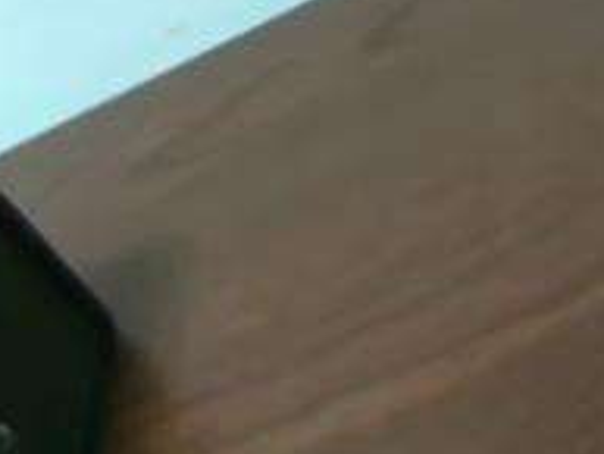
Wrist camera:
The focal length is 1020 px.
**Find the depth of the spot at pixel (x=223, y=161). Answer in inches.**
Looks like 20.9in.

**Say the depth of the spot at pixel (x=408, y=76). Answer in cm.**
Looks like 50.2cm.

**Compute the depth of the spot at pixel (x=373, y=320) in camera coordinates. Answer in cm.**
Somewhere near 38.4cm.

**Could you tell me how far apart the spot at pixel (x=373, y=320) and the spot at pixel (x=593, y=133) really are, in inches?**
About 4.6in, straight-line.

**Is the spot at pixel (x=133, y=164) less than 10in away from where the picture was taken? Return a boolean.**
False

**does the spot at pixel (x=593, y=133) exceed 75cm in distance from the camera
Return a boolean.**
False

